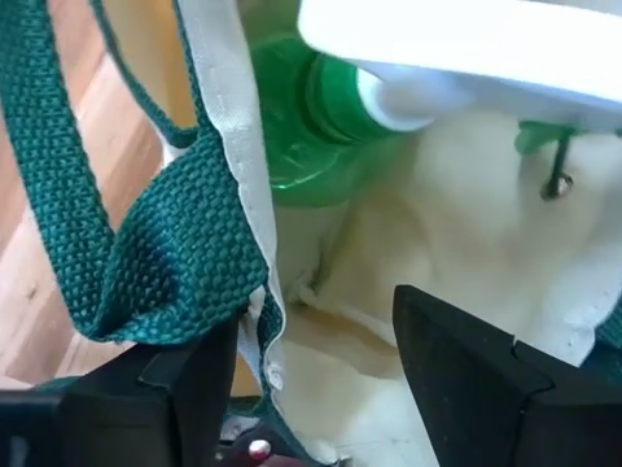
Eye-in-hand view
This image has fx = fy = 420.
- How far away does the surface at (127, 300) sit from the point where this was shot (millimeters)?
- Approximately 78 millimeters
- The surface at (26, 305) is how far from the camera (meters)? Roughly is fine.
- Approximately 0.19 meters
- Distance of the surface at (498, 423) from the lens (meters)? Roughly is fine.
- Approximately 0.07 meters
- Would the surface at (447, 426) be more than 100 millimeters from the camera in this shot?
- No
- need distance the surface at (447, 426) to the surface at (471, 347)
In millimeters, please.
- Approximately 19 millimeters
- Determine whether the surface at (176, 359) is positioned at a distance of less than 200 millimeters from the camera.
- Yes
